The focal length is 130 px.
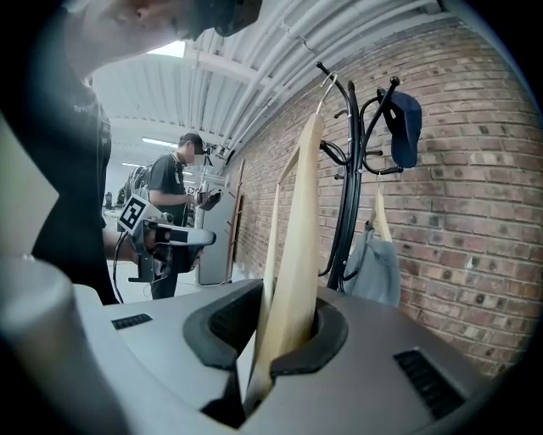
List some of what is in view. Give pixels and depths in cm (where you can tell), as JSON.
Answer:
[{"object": "person", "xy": [174, 212], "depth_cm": 85.7}, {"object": "grey garment", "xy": [373, 265]}, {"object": "black coat rack", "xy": [349, 196], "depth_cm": 31.7}, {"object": "hanger", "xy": [298, 239]}, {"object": "dark blue cap", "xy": [407, 118]}, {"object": "brick wall", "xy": [474, 212]}]

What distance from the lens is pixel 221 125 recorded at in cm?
229.8

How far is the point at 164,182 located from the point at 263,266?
1.11m

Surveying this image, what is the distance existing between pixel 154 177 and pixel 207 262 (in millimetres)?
1317

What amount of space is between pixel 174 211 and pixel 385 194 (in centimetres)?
130.5

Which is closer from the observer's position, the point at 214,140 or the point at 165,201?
the point at 165,201

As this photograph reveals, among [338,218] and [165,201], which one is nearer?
[338,218]

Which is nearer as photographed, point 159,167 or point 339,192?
point 339,192

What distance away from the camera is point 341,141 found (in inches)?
25.18

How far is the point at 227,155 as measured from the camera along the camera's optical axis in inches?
115.11

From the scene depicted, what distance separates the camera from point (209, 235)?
0.21 m

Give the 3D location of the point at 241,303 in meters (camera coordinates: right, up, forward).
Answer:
(-0.019, -0.057, 0.072)

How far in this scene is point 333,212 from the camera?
65.8cm

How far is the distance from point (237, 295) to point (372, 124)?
0.42 meters

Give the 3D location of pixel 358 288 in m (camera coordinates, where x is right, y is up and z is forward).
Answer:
(0.220, -0.182, 0.259)

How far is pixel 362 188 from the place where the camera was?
53.1 centimetres

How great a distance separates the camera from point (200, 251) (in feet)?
0.75

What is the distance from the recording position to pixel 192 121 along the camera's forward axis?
2.15m
